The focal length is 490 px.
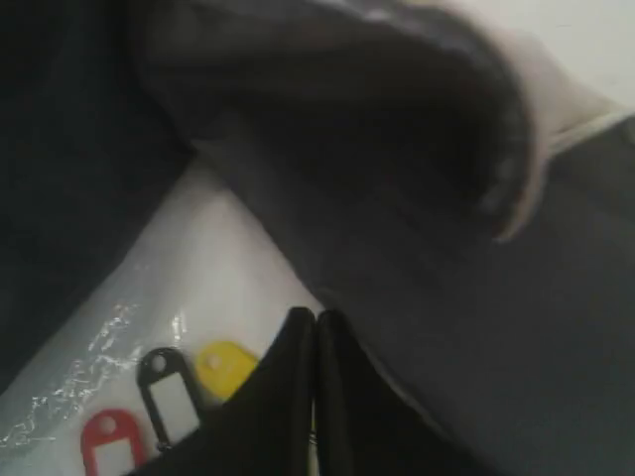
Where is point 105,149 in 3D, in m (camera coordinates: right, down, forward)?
(-0.079, -0.025, 0.185)

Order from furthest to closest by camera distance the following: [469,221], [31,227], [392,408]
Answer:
1. [469,221]
2. [31,227]
3. [392,408]

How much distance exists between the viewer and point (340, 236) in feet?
0.673

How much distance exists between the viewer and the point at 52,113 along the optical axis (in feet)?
0.551

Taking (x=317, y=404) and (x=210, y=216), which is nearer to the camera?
(x=317, y=404)

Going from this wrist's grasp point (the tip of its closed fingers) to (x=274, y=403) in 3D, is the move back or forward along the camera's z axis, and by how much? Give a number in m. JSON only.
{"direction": "back", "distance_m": 0.044}

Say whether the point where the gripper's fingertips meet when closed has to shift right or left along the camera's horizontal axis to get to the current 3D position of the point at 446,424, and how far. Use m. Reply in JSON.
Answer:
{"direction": "right", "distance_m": 0.049}

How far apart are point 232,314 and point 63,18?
127 mm

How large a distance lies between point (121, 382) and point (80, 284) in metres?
0.044

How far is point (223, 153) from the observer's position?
0.209 metres

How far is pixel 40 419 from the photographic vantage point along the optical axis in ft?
0.622

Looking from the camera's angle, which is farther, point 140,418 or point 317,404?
point 140,418

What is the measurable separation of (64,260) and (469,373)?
15.7 cm

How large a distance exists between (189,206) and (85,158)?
4.9cm

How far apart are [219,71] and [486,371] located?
15.8 centimetres

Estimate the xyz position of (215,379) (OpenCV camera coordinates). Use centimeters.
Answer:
(-4.2, 6.8, 20.4)

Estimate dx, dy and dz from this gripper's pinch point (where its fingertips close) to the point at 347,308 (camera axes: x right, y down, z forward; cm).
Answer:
(1.3, 0.5, 7.4)

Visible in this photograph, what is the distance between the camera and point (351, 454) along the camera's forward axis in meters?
0.063

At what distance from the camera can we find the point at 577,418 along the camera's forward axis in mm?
187

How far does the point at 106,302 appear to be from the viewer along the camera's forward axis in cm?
20.2

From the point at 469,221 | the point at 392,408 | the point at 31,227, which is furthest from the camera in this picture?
the point at 469,221

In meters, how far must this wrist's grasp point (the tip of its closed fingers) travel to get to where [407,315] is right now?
0.084

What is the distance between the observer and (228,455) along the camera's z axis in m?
0.061

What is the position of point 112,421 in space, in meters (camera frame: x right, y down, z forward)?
(-0.080, 0.081, 0.195)

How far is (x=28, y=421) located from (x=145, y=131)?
0.121 m

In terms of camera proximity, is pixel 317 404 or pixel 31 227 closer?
pixel 317 404

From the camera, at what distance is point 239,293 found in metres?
0.212
